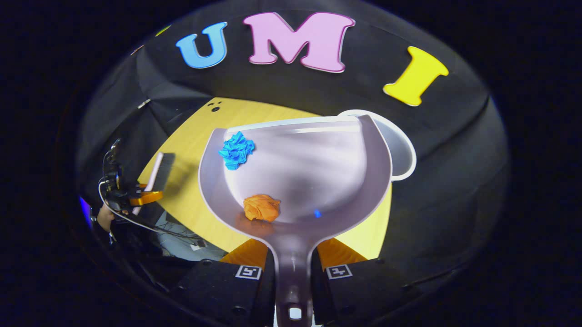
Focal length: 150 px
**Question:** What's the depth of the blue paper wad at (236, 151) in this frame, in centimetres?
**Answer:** In this image, the depth of the blue paper wad at (236, 151) is roughly 17.9 centimeters.

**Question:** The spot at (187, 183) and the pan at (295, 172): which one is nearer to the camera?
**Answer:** The spot at (187, 183) and the pan at (295, 172) differ in depth, and the closer of them is the pan at (295, 172).

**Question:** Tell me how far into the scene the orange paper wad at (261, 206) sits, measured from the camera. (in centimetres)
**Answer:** In camera coordinates, the orange paper wad at (261, 206) has a depth of 15.1 centimeters.

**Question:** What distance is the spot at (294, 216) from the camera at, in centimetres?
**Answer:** Measured from the camera, the spot at (294, 216) is 15.1 centimeters away.

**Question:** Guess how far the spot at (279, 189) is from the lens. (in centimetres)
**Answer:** In this image, the depth of the spot at (279, 189) is roughly 16.8 centimeters.

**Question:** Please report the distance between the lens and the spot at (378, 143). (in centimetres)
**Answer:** The spot at (378, 143) appears at a camera distance of 14.3 centimeters.

